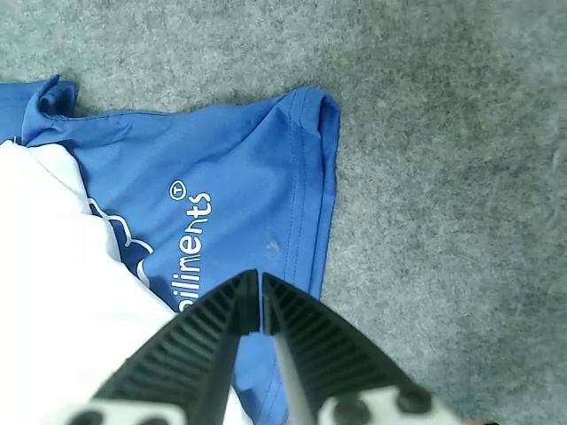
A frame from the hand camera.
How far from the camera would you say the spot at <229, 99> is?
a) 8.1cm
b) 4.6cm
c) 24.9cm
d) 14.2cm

c) 24.9cm

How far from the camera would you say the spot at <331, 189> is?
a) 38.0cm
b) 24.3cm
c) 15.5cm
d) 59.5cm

b) 24.3cm

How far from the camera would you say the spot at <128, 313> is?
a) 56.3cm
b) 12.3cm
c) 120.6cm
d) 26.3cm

d) 26.3cm

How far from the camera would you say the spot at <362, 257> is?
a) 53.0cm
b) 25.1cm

b) 25.1cm

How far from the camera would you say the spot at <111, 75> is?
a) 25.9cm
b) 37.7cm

a) 25.9cm

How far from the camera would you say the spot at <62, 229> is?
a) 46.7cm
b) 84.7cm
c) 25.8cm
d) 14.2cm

c) 25.8cm

